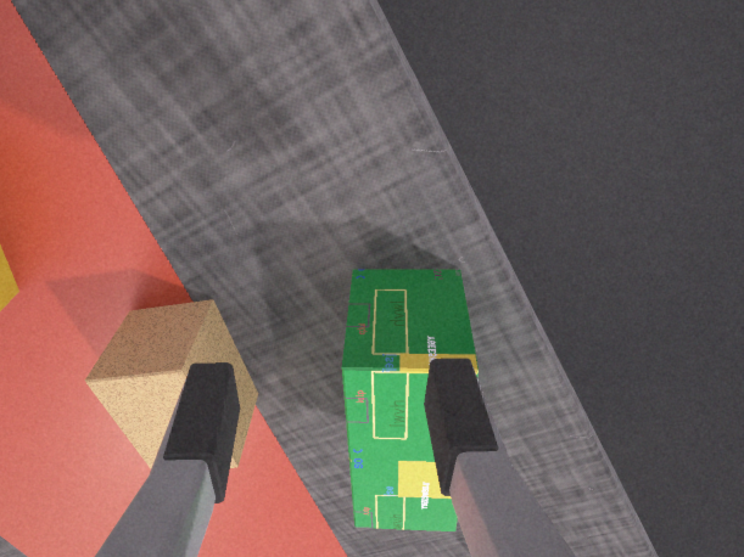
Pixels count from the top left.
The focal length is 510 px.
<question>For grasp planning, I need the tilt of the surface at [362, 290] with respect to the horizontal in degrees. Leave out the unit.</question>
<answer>90</answer>
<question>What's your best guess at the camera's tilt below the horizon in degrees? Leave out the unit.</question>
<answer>53</answer>
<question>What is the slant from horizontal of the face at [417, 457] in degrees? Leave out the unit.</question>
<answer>0</answer>
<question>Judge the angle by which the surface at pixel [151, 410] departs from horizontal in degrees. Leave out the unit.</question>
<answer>0</answer>
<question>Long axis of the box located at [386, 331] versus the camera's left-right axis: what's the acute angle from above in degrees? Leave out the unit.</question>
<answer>89</answer>
